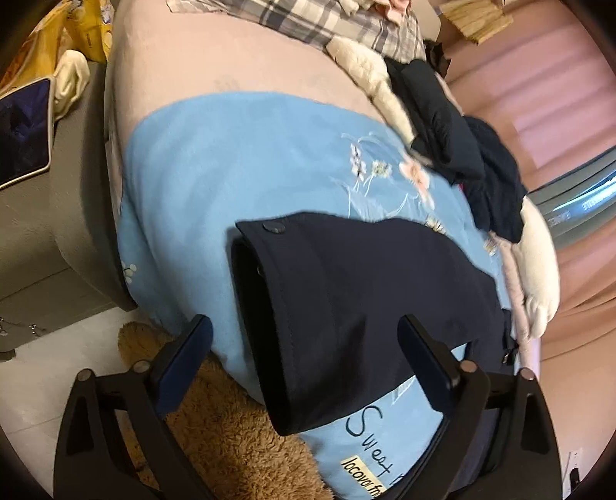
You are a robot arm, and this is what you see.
The 3D distance between pixel (332, 314) and pixel (309, 63) comes to 400 mm.
Of pixel (417, 164) and pixel (309, 63), the shallower in depth is pixel (309, 63).
Comparing pixel (293, 209) with pixel (332, 314), the nearer to the camera is pixel (332, 314).
The depth of pixel (298, 160) is 194 mm.
